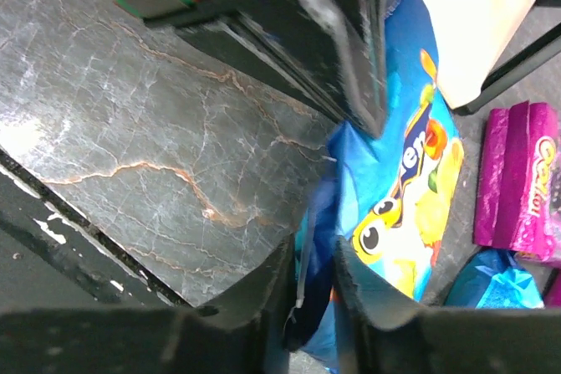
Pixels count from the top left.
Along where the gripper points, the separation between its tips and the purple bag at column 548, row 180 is 13.4 centimetres.
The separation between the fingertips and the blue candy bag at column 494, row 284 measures 20.8 centimetres.
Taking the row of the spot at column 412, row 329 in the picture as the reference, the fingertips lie above it.
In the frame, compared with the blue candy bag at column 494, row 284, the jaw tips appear higher.
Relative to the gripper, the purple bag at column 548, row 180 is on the right.
